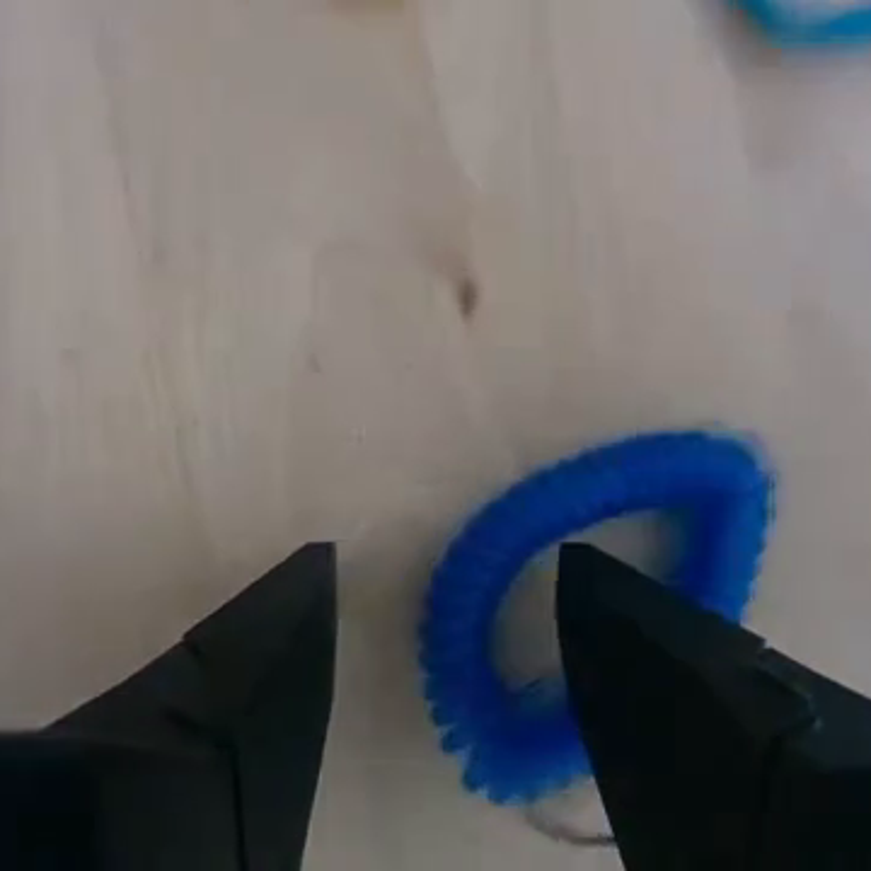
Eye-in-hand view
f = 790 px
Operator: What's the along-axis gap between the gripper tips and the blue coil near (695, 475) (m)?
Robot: 0.005 m
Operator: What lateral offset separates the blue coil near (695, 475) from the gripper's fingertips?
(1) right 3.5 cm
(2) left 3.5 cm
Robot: (1) right 3.5 cm
